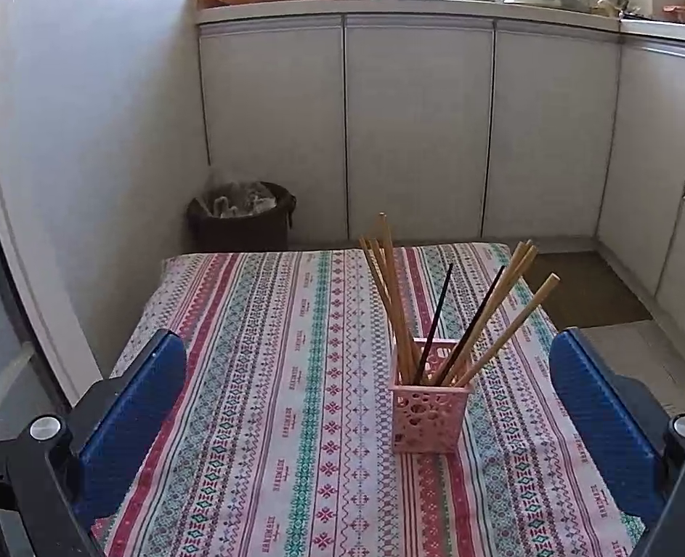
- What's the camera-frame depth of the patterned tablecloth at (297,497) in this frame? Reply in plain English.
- I'd say 39.4 centimetres.
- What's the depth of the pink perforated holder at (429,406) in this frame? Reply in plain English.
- I'd say 39.6 centimetres.
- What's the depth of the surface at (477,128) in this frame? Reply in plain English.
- I'd say 112.2 centimetres.
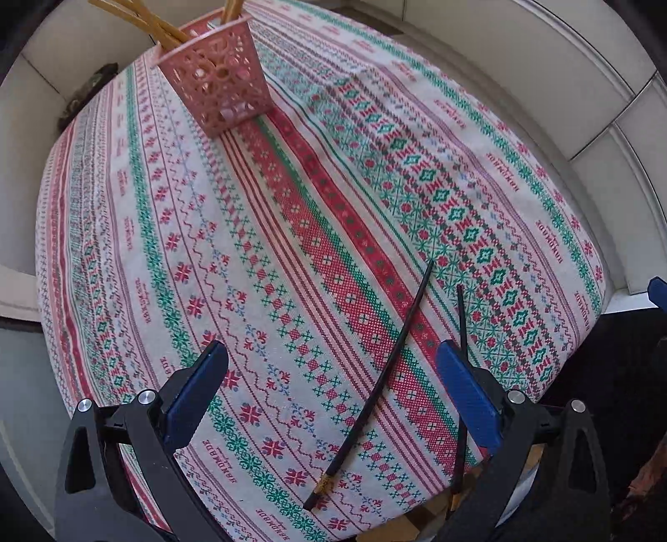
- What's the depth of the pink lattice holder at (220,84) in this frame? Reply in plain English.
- I'd say 14.2 centimetres.
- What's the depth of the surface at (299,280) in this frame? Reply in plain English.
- I'd say 16.2 centimetres.
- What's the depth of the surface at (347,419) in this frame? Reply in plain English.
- I'd say 14.2 centimetres.
